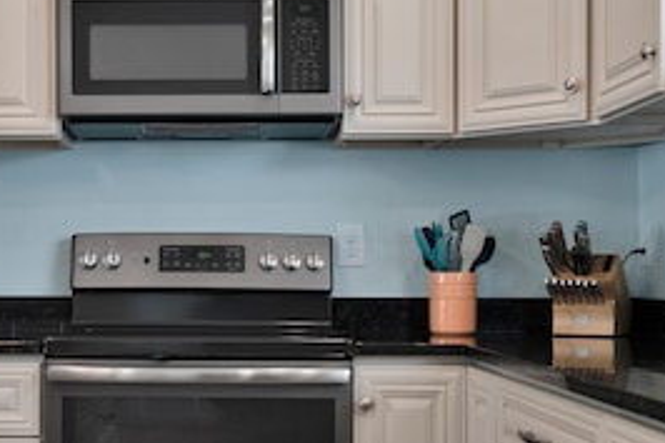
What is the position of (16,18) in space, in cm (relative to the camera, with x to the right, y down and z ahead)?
(-85, -54, 246)

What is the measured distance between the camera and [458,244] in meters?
2.75

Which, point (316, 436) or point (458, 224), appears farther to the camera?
point (458, 224)

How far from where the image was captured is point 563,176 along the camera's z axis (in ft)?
9.60

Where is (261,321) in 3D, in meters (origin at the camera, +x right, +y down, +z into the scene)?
(-0.21, 0.29, 2.66)

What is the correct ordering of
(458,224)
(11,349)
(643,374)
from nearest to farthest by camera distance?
(643,374) → (11,349) → (458,224)

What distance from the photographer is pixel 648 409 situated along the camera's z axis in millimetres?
1310

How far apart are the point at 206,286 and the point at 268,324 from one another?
210mm

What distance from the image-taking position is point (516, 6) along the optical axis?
2.48 meters

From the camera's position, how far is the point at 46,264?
8.97 ft

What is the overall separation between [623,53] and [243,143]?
3.65 ft

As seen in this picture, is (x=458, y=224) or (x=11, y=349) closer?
(x=11, y=349)

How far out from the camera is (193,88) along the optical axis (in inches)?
97.6

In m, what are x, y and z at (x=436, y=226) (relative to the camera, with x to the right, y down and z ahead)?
(0.29, 0.02, 2.78)

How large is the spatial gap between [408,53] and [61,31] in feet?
3.03

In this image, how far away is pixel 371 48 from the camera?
8.45ft

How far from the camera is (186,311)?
2651 millimetres

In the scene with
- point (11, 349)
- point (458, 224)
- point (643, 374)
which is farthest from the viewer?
point (458, 224)

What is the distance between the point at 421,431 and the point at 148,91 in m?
1.12

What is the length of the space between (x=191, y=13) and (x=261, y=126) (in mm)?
353

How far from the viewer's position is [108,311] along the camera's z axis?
104 inches

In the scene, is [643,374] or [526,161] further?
[526,161]

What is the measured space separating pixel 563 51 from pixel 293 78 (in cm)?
66
